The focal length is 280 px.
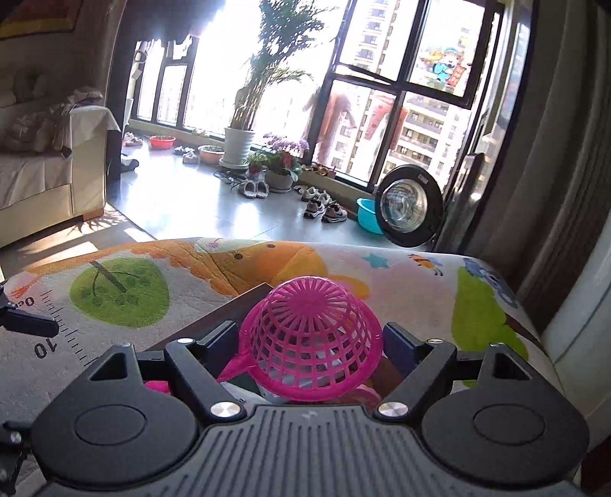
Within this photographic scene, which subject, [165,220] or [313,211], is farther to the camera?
[313,211]

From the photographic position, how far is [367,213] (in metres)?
2.116

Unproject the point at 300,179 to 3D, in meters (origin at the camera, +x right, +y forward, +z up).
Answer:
(-0.093, 2.588, 0.738)

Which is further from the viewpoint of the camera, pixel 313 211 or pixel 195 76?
pixel 195 76

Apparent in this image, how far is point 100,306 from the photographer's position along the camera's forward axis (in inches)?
11.06

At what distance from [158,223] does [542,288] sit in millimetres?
1795

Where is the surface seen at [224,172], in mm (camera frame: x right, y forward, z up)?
(-821, 2564, 826)

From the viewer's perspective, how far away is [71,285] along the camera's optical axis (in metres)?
0.288

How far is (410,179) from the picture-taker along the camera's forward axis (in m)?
1.559

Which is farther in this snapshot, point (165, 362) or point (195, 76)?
point (195, 76)

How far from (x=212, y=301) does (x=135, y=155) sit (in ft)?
10.011

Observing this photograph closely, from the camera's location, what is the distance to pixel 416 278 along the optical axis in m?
0.459

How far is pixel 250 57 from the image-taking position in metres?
2.234

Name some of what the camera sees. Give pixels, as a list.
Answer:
- pink strainer [311,317]

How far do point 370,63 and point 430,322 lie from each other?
2.467m

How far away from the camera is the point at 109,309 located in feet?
0.928

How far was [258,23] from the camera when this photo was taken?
2.140 meters

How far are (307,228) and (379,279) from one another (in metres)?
1.550
